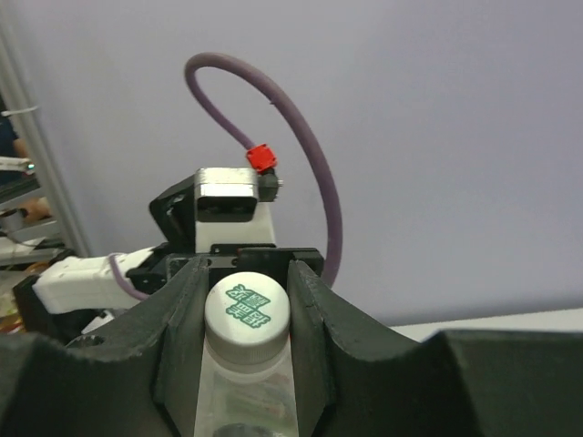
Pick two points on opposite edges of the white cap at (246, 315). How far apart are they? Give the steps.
Real size ≈ 3.1 cm
Edge pixels: (246, 272), (246, 364)
Size in pixels = 364 − 272 = 92 px
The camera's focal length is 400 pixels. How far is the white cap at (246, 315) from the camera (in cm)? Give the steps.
Distance = focal length × real size ÷ size in pixels = 400 × 3.1 ÷ 92 = 13.5 cm
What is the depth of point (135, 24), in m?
0.581
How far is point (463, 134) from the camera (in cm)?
63.7
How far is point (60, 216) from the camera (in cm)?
71.6
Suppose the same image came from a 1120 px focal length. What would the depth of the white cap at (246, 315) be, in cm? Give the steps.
Distance = focal length × real size ÷ size in pixels = 1120 × 3.1 ÷ 92 = 37.7 cm
